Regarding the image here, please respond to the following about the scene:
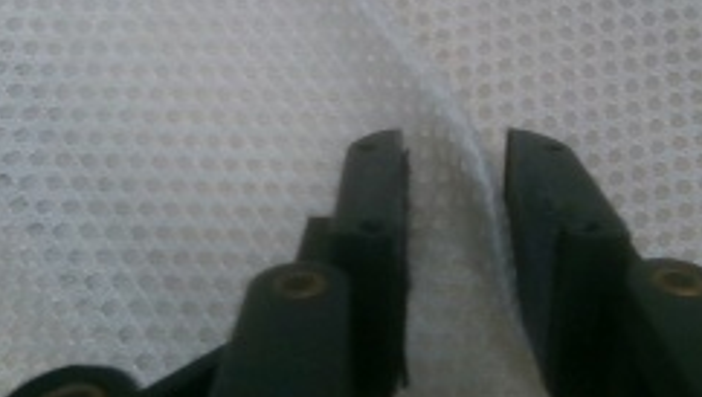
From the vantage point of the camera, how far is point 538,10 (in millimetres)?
99

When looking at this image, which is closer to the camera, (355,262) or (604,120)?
(355,262)

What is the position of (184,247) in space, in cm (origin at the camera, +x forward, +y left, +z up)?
(9.7, 2.4, -0.7)

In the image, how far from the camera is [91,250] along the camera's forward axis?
0.319 feet

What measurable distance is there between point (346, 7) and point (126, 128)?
39 millimetres

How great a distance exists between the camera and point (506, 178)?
9.1 centimetres

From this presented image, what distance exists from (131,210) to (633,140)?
76 millimetres

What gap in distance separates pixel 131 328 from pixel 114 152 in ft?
0.087

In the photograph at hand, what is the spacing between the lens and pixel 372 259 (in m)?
0.070

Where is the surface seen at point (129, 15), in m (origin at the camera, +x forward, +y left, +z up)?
(0.103, 0.036, 0.030)

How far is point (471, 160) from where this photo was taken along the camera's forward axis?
0.306 feet

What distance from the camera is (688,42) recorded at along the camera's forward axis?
0.108 meters

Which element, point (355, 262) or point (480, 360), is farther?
point (480, 360)

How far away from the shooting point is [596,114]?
93 millimetres

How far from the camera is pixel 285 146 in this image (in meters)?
0.098

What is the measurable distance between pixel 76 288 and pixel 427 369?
0.053m

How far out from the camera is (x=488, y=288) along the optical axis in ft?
0.302

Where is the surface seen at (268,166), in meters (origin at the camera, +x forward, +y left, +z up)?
(0.097, 0.012, 0.005)

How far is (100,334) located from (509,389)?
0.060 m

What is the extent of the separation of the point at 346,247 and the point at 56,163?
5.4 cm
